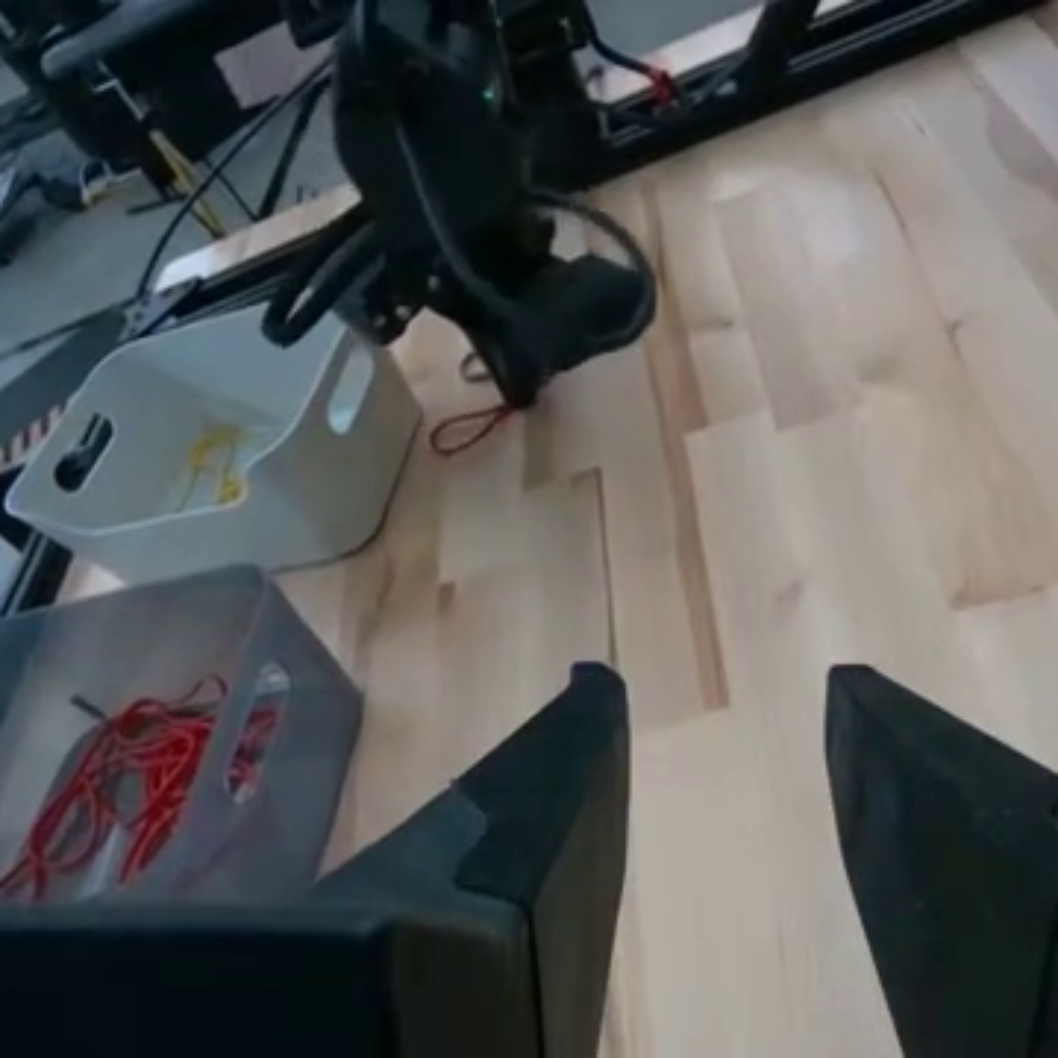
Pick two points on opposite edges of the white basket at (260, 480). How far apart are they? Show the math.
True span ≈ 21.9 cm
Opposite edges: (29, 461), (416, 425)
Span in pixels = √((416 - 29)² + (461 - 425)²) = 389 px
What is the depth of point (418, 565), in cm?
47.5
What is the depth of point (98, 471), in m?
0.557
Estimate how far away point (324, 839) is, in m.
0.386
